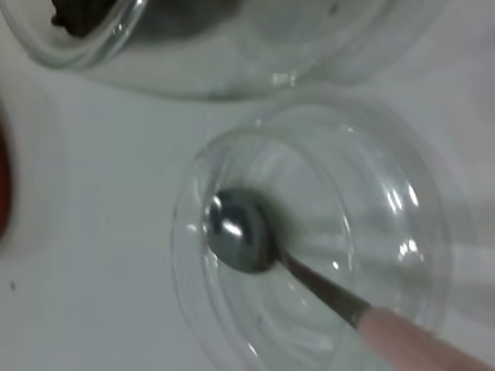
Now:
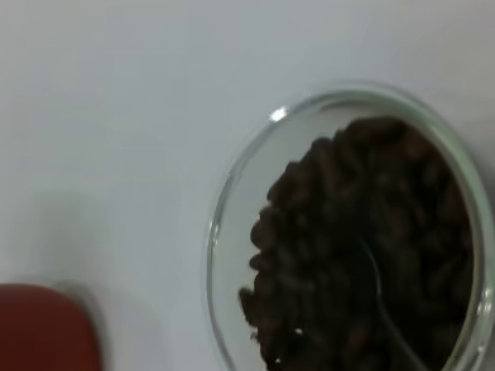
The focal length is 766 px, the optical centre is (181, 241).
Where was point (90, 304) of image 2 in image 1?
out of view
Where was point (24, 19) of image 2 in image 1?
out of view
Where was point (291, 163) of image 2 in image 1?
out of view
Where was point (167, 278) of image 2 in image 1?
hidden
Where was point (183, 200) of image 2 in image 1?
out of view
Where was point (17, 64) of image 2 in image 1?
out of view
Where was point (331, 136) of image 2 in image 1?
out of view
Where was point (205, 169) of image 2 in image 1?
out of view
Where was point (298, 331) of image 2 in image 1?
out of view
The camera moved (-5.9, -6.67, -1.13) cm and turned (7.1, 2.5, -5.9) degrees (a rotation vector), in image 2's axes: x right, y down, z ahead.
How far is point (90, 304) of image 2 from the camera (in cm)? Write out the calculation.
Same point in image 1: out of view, so can't triangulate
Depth by eye ≈ 40.0 cm
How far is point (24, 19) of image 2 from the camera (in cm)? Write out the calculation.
Same point in image 1: out of view, so can't triangulate
Depth by eye ≈ 47.4 cm
